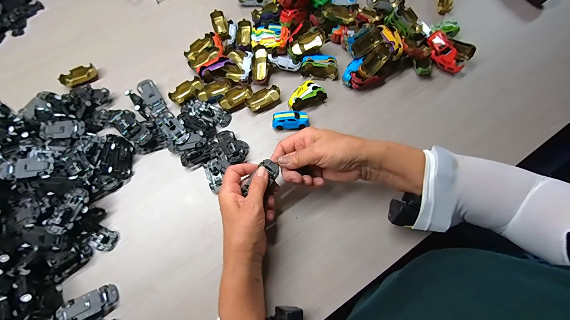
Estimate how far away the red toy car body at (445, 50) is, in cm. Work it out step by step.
Endpoints: (429, 36), (459, 71)
True size: about 8.4 cm
Size in pixels = sqrt((459 - 429)^2 + (71 - 36)^2) = 46 px
Focal length: about 240 px
Distance = focal length * true size / size in pixels = 240 * 8.4 / 46 = 43.8 cm
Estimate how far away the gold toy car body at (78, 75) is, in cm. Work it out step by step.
Endpoints: (59, 82), (97, 70)
True size: about 7.5 cm
Size in pixels = sqrt((97 - 59)^2 + (82 - 70)^2) = 40 px
Distance = focal length * true size / size in pixels = 240 * 7.5 / 40 = 45.0 cm
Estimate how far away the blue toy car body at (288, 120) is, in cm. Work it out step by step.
Endpoints: (272, 121), (309, 120)
True size: about 6.3 cm
Size in pixels = sqrt((309 - 272)^2 + (121 - 120)^2) = 37 px
Distance = focal length * true size / size in pixels = 240 * 6.3 / 37 = 40.9 cm
